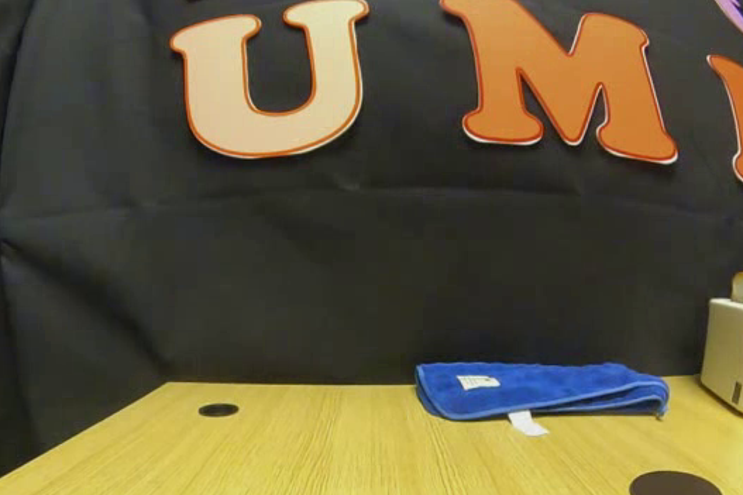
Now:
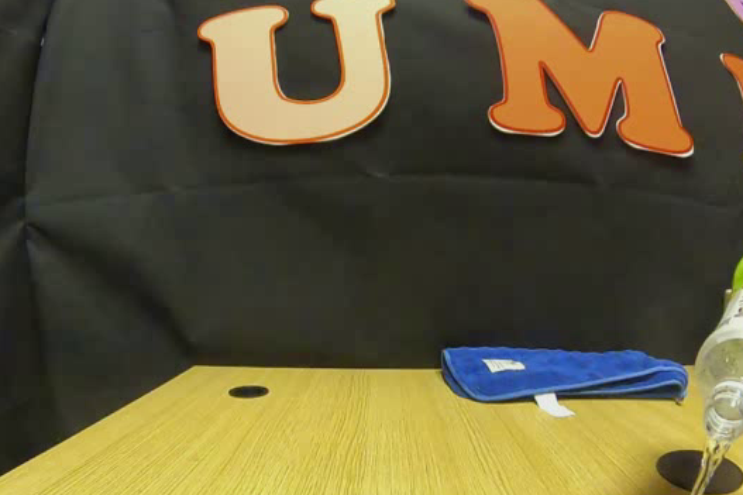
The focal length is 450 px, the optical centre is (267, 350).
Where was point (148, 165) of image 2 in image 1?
[120, 180]
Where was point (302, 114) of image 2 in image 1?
[273, 126]
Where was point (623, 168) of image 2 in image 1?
[603, 176]
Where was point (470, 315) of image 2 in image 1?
[446, 329]
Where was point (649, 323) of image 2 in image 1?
[632, 335]
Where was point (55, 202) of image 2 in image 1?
[28, 218]
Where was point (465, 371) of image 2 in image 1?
[438, 388]
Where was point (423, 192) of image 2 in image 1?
[396, 205]
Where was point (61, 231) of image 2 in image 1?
[34, 248]
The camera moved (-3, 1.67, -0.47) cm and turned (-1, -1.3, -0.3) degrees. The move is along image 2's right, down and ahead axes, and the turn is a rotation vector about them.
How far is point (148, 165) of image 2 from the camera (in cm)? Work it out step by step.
In image 1: (120, 180)
Lens distortion: too large to triangulate
Depth ≈ 67.4 cm
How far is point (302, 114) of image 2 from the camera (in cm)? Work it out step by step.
In image 1: (273, 126)
Lens distortion: too large to triangulate
Depth ≈ 61.5 cm
